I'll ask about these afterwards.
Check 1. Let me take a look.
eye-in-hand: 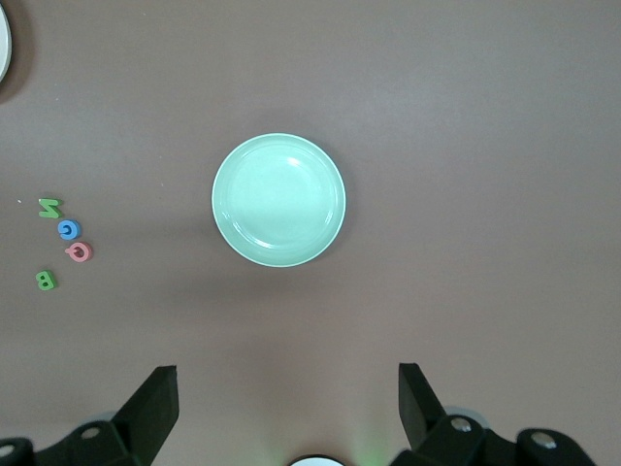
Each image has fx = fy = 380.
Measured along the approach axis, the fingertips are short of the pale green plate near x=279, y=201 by 42 centimeters.
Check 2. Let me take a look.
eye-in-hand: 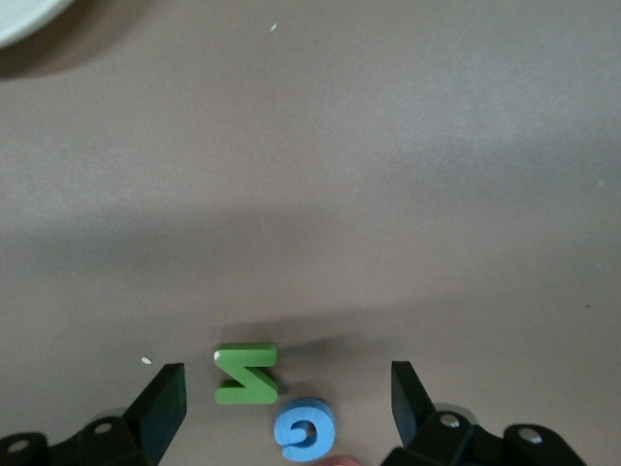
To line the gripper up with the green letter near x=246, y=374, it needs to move 2 centimeters left.
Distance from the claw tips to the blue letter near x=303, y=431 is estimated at 5 centimeters.
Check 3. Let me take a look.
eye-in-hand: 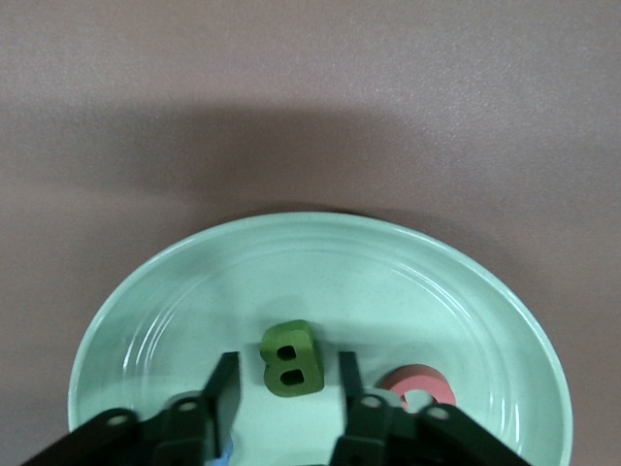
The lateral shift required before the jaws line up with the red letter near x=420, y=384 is 6 centimeters right.
